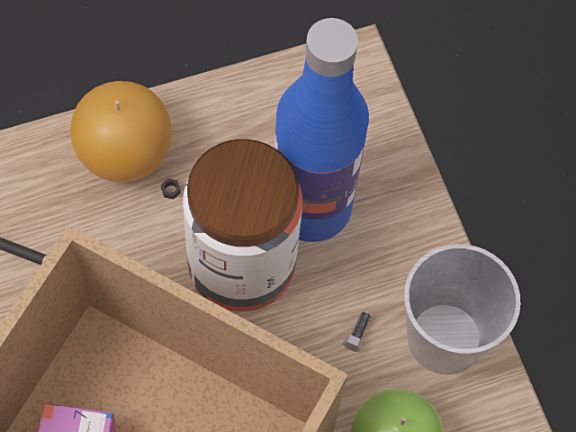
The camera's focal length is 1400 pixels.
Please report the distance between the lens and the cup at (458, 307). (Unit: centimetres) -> 99.3
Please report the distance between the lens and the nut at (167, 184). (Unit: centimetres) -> 102.5
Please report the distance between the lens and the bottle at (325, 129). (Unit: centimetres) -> 87.2
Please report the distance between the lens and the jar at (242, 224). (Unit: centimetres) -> 87.8
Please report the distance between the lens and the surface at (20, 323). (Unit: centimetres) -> 86.3
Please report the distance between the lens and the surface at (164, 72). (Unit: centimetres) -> 200.9
